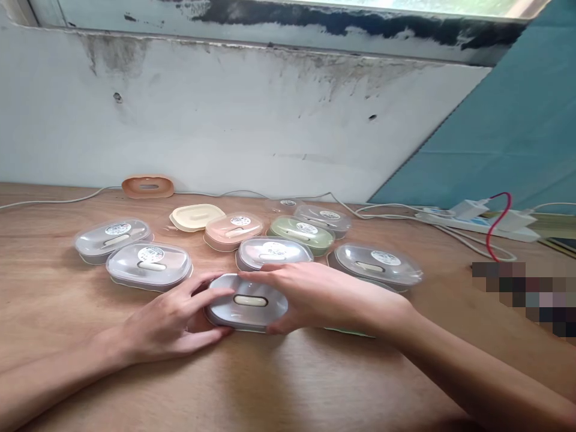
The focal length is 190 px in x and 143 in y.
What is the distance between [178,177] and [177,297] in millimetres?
420

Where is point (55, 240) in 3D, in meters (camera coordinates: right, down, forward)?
(-0.463, 0.067, 0.257)

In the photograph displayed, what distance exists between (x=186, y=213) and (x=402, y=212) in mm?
666

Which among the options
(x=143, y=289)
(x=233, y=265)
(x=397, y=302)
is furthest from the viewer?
(x=233, y=265)

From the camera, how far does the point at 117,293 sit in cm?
22.7

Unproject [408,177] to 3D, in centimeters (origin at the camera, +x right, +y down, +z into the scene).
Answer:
(32.2, -14.7, 71.0)

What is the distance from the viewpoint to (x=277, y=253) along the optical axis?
13.60 inches

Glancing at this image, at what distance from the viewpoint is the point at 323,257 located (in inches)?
17.58

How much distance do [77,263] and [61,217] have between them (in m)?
0.205

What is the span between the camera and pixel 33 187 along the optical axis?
34.1 cm

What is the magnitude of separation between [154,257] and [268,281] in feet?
0.597

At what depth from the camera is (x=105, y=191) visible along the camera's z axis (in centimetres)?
41.9

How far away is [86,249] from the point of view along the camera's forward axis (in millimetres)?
236

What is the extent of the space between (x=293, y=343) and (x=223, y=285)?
13.0cm

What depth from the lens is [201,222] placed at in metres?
0.391

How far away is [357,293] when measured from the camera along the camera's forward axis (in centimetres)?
20.8

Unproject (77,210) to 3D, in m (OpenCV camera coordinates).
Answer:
(-0.519, -0.021, 0.337)

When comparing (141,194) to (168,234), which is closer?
(168,234)

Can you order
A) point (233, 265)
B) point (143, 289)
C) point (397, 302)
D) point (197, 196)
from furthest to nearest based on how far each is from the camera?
point (197, 196) → point (233, 265) → point (143, 289) → point (397, 302)

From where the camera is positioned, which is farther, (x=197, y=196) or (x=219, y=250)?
(x=197, y=196)

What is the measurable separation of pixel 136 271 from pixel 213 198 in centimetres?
35.1

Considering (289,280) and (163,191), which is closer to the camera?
(289,280)

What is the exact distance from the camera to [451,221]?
2.396 ft
